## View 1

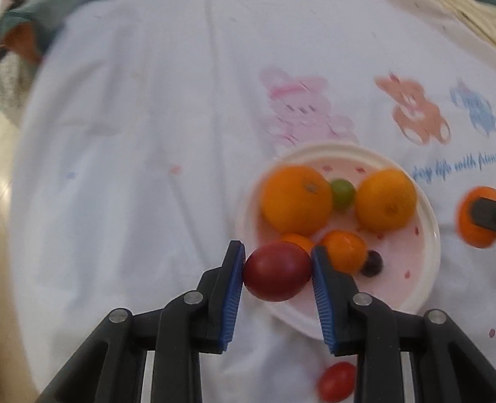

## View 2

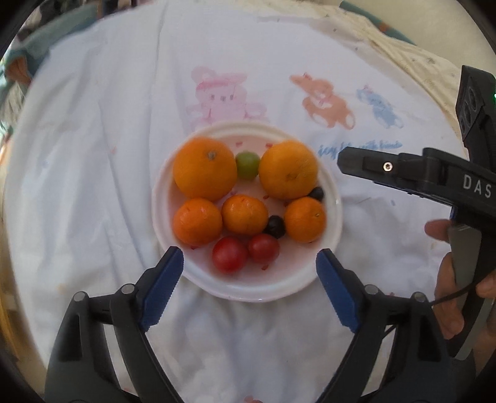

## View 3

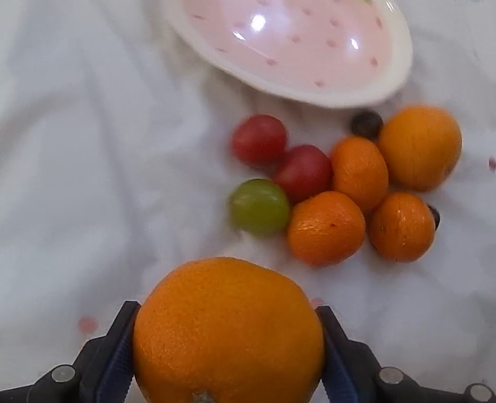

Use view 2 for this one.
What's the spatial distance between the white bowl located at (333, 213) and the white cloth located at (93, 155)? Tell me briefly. Roughly 29.6 cm.
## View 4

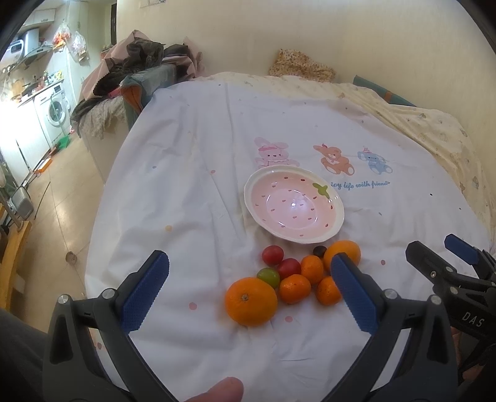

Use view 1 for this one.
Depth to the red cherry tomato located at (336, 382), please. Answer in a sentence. It's about 15.3 cm away.
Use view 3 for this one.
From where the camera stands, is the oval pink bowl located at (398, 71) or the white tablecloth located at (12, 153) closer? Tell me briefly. The white tablecloth, I think.
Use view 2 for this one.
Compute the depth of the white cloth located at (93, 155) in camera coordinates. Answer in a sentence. I'd say 17.3 cm.
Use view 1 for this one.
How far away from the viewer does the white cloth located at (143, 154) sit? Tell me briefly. Depth: 25.5 cm.
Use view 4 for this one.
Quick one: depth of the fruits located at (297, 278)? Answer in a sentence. I'd say 23.1 cm.
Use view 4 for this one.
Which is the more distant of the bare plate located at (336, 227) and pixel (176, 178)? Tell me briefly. pixel (176, 178)
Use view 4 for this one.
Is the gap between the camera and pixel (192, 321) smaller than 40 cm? Yes
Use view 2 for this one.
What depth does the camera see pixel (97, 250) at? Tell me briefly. Depth: 13.8 cm.
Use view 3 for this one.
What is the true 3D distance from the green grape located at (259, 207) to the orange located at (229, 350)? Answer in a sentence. My estimate is 10.9 cm.
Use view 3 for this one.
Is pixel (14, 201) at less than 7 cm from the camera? No
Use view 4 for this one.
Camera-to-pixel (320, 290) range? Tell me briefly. 22.9 cm, roughly.
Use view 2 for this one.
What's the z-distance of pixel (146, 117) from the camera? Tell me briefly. Maybe 20.8 cm.
